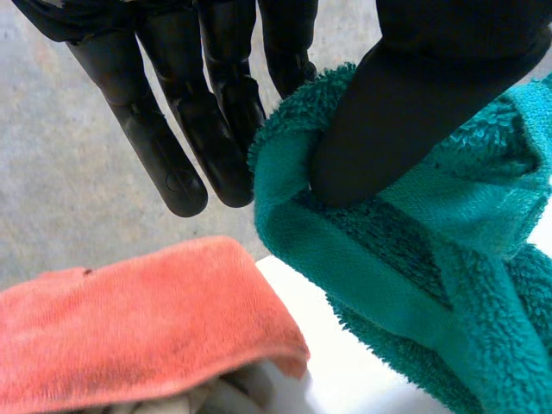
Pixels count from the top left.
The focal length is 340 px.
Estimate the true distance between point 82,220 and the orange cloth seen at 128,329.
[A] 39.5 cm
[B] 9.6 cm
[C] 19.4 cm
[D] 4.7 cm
[A] 39.5 cm
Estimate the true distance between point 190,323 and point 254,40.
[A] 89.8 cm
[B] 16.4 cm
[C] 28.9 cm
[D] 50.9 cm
[D] 50.9 cm
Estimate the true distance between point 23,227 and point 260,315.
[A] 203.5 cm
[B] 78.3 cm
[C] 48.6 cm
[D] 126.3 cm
[C] 48.6 cm
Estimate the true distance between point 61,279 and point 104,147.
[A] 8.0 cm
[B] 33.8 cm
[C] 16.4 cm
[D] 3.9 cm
[B] 33.8 cm
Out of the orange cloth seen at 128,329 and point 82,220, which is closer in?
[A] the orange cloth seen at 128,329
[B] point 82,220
[A] the orange cloth seen at 128,329
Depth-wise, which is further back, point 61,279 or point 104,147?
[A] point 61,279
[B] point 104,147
[B] point 104,147
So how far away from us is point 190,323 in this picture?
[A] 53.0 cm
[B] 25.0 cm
[B] 25.0 cm
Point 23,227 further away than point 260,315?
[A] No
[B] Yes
[B] Yes
